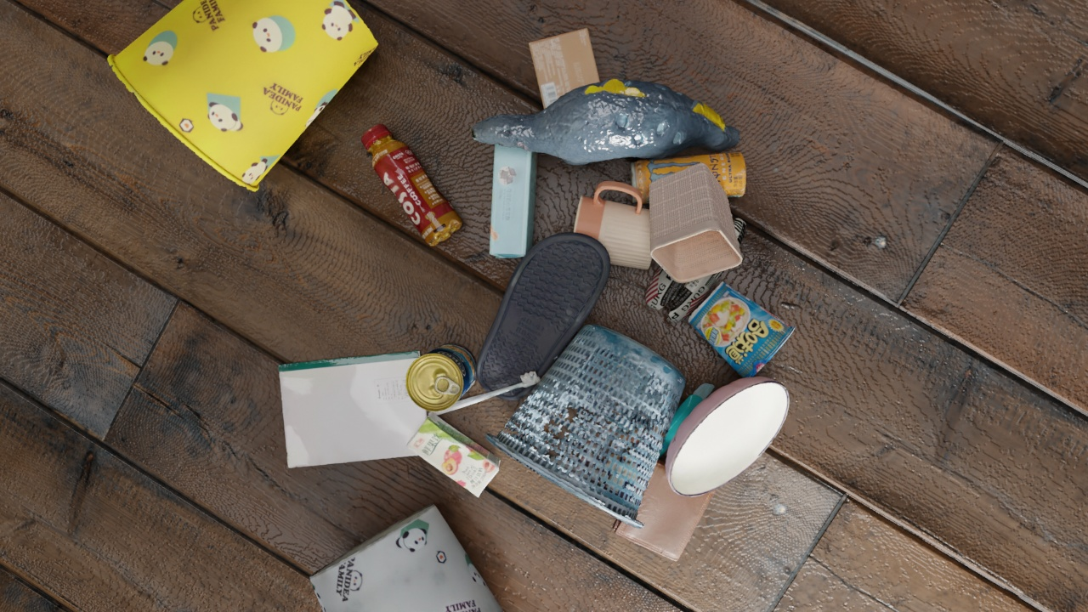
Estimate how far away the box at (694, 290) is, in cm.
103.1
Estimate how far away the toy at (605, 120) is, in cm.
95.6
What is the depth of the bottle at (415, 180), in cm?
106.2
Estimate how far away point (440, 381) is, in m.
1.01
